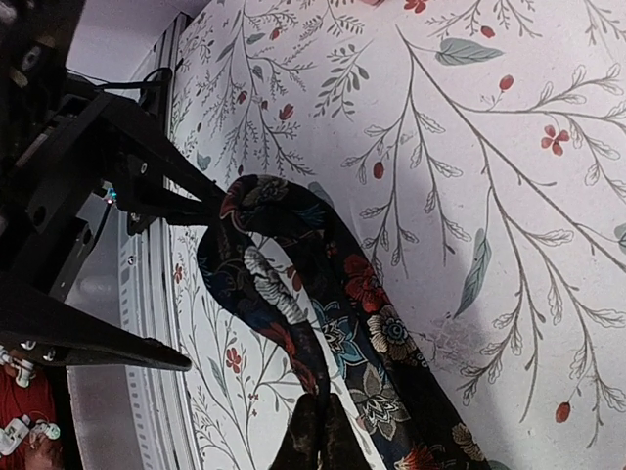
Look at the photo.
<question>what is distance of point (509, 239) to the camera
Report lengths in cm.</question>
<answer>11 centimeters</answer>
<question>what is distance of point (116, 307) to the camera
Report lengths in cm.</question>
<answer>33 centimeters</answer>
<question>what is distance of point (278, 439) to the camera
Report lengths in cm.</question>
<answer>16 centimeters</answer>
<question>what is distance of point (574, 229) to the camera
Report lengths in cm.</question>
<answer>9 centimeters</answer>
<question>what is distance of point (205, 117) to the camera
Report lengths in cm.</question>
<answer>26 centimeters</answer>
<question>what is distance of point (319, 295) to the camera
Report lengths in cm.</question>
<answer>15 centimeters</answer>
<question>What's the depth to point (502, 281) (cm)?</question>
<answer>11 centimeters</answer>
